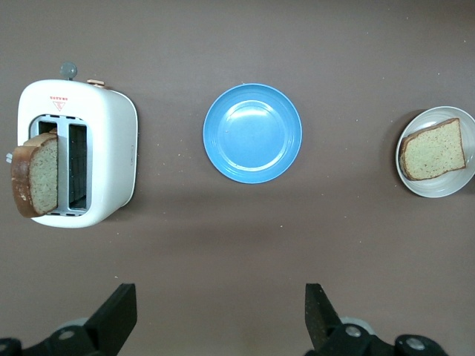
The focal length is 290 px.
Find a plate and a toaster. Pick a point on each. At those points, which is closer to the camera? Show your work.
Plate: pixel (253, 125), depth ≈ 58.7 cm
Toaster: pixel (93, 118), depth ≈ 41.5 cm
Comparison: 41.5 < 58.7
Answer: toaster
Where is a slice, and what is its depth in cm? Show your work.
Pixel: (433, 150)
Edge pixels: (425, 128), (440, 175)
Size in pixels = sqrt((440 - 425)^2 + (175 - 128)^2) = 49 px
Actual size ≈ 11.0 cm
Depth = focal length * actual size / size in pixels = 290 * 11.0 / 49 = 65.1 cm
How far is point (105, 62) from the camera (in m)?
0.548
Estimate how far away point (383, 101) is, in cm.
60.8
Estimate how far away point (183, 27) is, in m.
0.549
